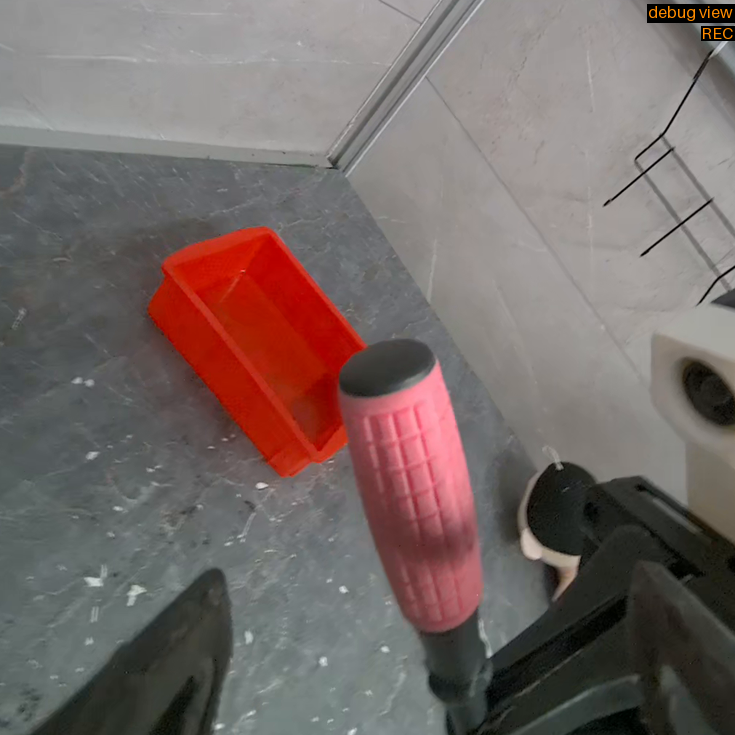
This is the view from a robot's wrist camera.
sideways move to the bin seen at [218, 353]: left by 166 millimetres
